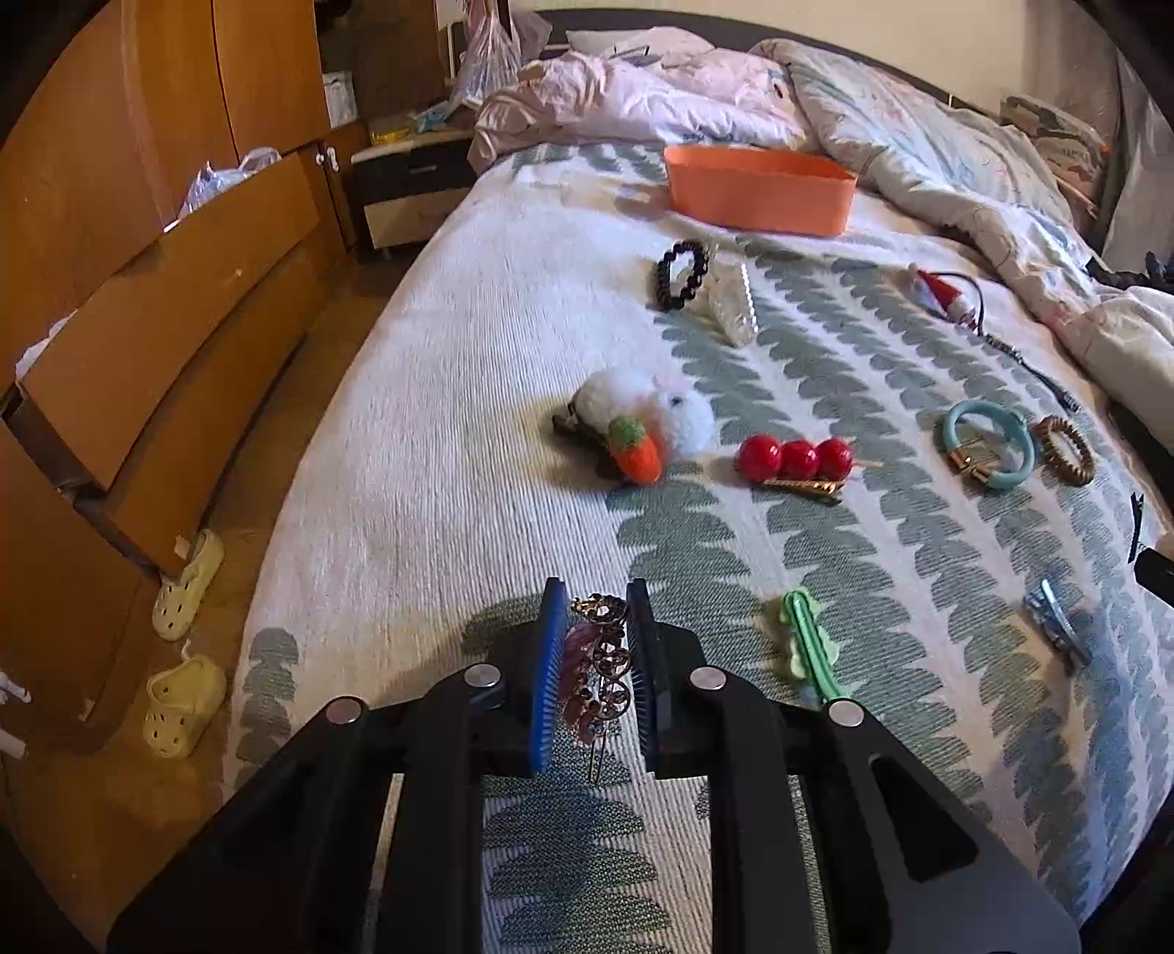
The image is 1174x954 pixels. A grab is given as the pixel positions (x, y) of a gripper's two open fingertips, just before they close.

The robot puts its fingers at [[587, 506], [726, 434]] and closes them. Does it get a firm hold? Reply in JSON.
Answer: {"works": true}

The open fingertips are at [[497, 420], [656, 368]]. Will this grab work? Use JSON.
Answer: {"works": false, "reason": "misses"}

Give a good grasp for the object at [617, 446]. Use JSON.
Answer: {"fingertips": [[539, 423], [719, 437]]}

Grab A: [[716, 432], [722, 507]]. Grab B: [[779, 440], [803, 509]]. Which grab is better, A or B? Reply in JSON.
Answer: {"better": "B", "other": "slips"}

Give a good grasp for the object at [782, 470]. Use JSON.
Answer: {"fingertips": [[782, 440], [806, 509]]}

